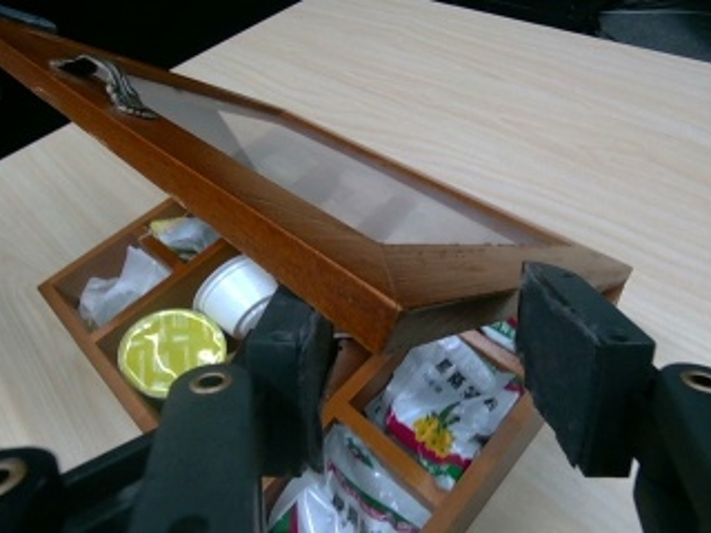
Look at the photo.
The point at x=641, y=418 closer than 50 millimetres to the lens?
no
The point at x=496, y=356 closer than 100 millimetres to the lens?
no
The point at x=16, y=436 closer than 600 millimetres to the lens?
yes
The point at x=252, y=298 closer than 600 millimetres to the lens?
yes
The point at x=609, y=449 closer than 100 millimetres to the lens?
yes
The point at x=112, y=434 closer than 150 millimetres to the lens?
no
Let me know the depth of the point at x=69, y=98. Give it in mm.
145 millimetres
What is the true 3D distance from the point at x=112, y=434 to the point at x=69, y=98 in mm?
201 millimetres
